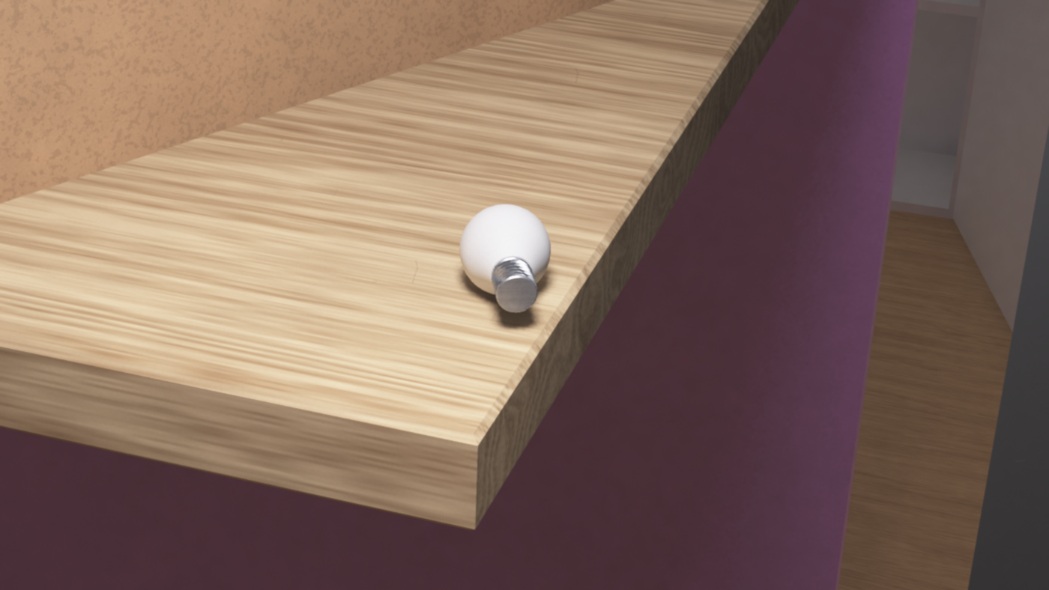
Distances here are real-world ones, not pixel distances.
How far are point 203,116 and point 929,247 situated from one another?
7.180 feet

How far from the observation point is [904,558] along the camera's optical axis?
211.8cm

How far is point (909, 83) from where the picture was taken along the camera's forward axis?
2.974 metres

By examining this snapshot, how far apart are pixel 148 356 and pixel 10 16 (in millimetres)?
127

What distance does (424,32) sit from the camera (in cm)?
74.1

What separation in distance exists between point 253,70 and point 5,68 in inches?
3.87

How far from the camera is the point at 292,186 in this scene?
65.0 centimetres

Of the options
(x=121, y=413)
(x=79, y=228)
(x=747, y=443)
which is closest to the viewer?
(x=121, y=413)

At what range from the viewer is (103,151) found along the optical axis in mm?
653

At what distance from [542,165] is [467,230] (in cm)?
9.6

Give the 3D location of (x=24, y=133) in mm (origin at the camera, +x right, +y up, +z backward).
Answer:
(-154, 50, -627)

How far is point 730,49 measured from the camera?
2.537 ft

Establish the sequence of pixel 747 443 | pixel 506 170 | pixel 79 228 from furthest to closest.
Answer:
pixel 747 443 → pixel 506 170 → pixel 79 228

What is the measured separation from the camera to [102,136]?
0.650 meters

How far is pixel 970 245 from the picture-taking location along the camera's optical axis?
2.751 metres

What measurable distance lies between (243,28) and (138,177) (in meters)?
0.064

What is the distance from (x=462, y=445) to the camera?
523mm

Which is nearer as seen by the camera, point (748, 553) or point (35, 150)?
point (35, 150)

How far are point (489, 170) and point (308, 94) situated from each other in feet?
0.271

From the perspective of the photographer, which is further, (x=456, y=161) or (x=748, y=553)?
(x=748, y=553)

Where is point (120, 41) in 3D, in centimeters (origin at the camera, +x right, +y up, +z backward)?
(-12.8, 8.0, -64.2)

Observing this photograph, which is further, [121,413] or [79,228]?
[79,228]

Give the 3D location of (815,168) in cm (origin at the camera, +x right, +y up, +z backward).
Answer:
(19.9, 8.6, -138.6)
